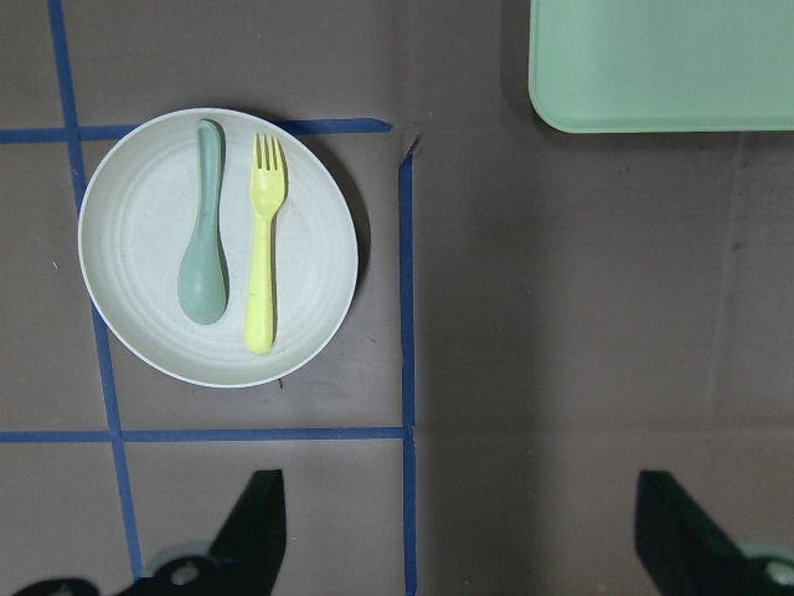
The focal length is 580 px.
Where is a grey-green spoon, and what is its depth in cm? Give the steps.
Pixel: (205, 248)
Edges: (202, 121), (202, 324)
Size in pixels = 324 - 121 = 203 px
Actual size ≈ 15.2 cm
Distance from the camera = focal length * actual size / size in pixels = 580 * 15.2 / 203 = 43.4 cm
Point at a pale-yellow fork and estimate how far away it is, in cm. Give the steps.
Pixel: (263, 242)
Edges: (262, 353), (270, 136)
Size in pixels = sqrt((270 - 262)^2 + (353 - 136)^2) = 217 px
Actual size ≈ 16.2 cm
Distance from the camera = focal length * actual size / size in pixels = 580 * 16.2 / 217 = 43.3 cm
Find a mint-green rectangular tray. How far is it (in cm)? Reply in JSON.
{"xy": [658, 63], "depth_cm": 40.3}
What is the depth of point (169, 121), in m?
0.398
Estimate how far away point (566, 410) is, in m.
0.468
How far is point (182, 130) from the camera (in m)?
0.407
